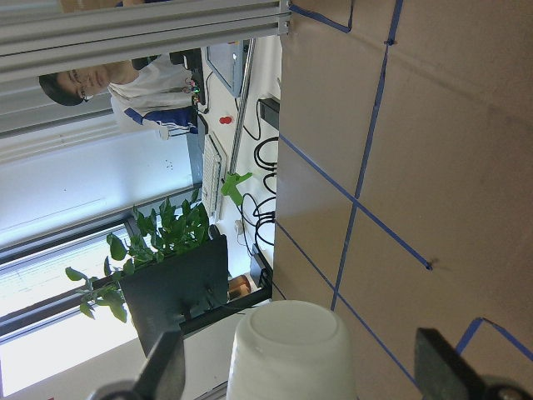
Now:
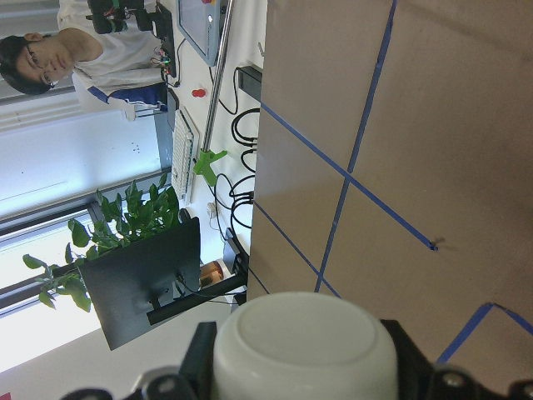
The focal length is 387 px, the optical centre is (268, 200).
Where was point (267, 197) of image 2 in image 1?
[287, 218]
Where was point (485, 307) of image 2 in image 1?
[476, 322]
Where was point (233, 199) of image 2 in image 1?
[258, 218]
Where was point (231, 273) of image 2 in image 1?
[258, 287]
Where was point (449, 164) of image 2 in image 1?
[438, 194]
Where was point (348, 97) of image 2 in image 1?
[352, 132]
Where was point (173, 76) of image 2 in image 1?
[203, 103]
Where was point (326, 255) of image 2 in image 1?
[340, 272]
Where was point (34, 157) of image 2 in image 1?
[76, 176]
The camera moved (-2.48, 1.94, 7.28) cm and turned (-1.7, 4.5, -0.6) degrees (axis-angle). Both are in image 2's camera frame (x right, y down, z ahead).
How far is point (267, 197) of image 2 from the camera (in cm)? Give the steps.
In image 1: (287, 218)
Lens distortion: small
Without the rotation = (287, 218) rotated by (1.7, -4.5, 0.6) degrees = (256, 207)
Shift in x = 256 - 267 = -11 px
Pixels from centre = 256 - 268 = -12 px
Depth = (focal length * move right - pixels from centre * move ahead) / shift = (387 * (-2.48) - (-12) * 7.28) / (-11) = (-959.76 - (-87.36)) / (-11) = -872.4 / (-11) = 79.3 cm
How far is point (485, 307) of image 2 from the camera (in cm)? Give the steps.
In image 1: (476, 322)
Lens distortion: small
Without the rotation = (476, 322) rotated by (1.7, -4.5, 0.6) degrees = (436, 307)
Shift in x = 436 - 485 = -49 px
Pixels from centre = 436 - 268 = 168 px
Depth = (focal length * move right - pixels from centre * move ahead) / shift = (387 * (-2.48) - 168 * 7.28) / (-49) = (-959.76 - 1223.04) / (-49) = -2182.8 / (-49) = 44.5 cm
